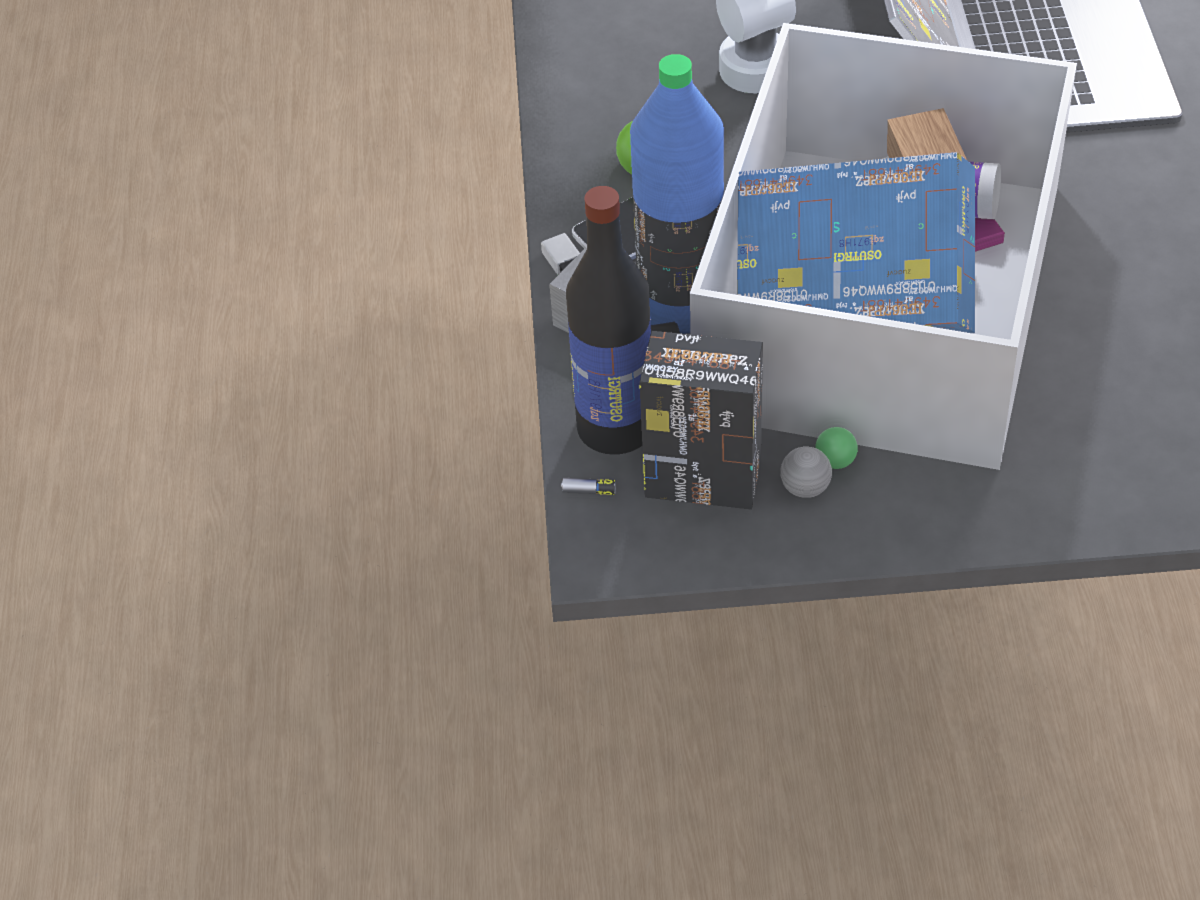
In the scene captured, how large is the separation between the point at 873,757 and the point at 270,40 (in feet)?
5.815

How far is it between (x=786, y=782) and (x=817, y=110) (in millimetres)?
924

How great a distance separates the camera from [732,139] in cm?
236.9

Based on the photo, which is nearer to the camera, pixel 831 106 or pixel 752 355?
pixel 752 355

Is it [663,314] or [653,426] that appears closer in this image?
[653,426]

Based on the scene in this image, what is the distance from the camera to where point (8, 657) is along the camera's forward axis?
2.961 m

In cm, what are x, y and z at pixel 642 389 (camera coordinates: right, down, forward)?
(3.8, -5.4, 192.8)

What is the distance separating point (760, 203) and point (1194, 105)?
59.9cm

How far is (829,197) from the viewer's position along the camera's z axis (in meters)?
2.040

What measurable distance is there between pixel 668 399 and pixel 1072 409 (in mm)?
428

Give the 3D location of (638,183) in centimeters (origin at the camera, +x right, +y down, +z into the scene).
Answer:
(3.7, -25.4, 205.5)

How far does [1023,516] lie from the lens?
79.18 inches

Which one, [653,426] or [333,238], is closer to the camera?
[653,426]

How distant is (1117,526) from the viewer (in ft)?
6.557

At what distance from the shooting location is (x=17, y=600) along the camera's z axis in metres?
3.024

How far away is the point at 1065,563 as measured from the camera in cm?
197.7

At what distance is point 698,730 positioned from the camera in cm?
283.4
